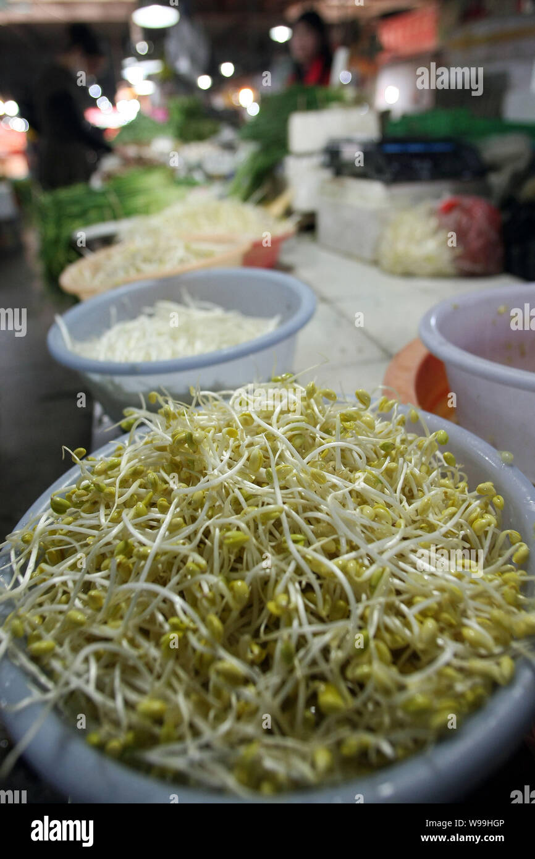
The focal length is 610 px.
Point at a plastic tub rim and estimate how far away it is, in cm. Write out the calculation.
Position in the image: (191, 360)
Opposite edges: (49, 350), (314, 306)
Size in pixels = sqrt((314 - 49)**2 + (350 - 306)**2) = 269 px
Real size ~ 38.5 cm
Depth = focal length * real size / size in pixels = 610 * 38.5 / 269 = 87.3 cm
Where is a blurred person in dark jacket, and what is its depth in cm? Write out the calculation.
Position in the image: (67, 114)
Opposite edges: (60, 185), (77, 24)
Size in pixels = sqrt((77 - 60)**2 + (185 - 24)**2) = 162 px
Real size ~ 82.9 cm
Depth = focal length * real size / size in pixels = 610 * 82.9 / 162 = 312.2 cm
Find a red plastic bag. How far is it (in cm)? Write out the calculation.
Position in the image: (474, 233)
Opposite edges: (458, 196), (490, 273)
Size in pixels = sqrt((490 - 458)**2 + (273 - 196)**2) = 83 px
Real size ~ 20.3 cm
Depth = focal length * real size / size in pixels = 610 * 20.3 / 83 = 149.2 cm
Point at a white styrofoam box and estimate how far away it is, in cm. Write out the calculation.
Position in the image: (371, 209)
Opposite edges: (316, 224), (479, 181)
Size in pixels = sqrt((479 - 316)**2 + (224 - 181)**2) = 169 px
Real size ~ 47.8 cm
Depth = focal length * real size / size in pixels = 610 * 47.8 / 169 = 172.5 cm
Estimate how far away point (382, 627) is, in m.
0.554
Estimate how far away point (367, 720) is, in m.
0.520
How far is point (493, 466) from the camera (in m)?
0.674
